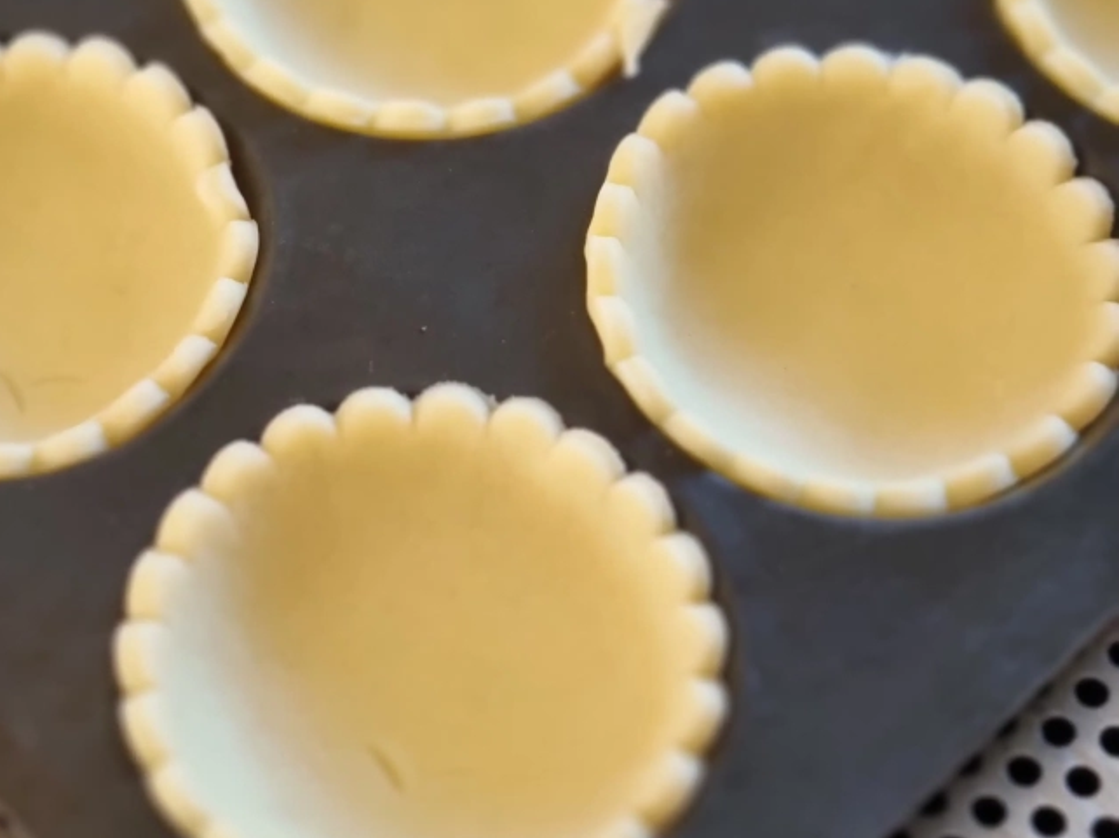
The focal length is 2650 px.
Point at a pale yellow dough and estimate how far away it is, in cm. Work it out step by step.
Location: (419, 666)
Edge pixels: (117, 661), (720, 666)
Span in the image = sqrt((720 - 117)^2 + (666 - 661)^2) = 603 px
Physical span: about 7.5 cm
Depth = focal length * physical span / span in the image = 2650 * 7.5 / 603 = 33.0 cm
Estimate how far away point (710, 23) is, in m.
0.377
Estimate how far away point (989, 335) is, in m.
0.356
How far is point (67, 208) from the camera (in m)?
0.374
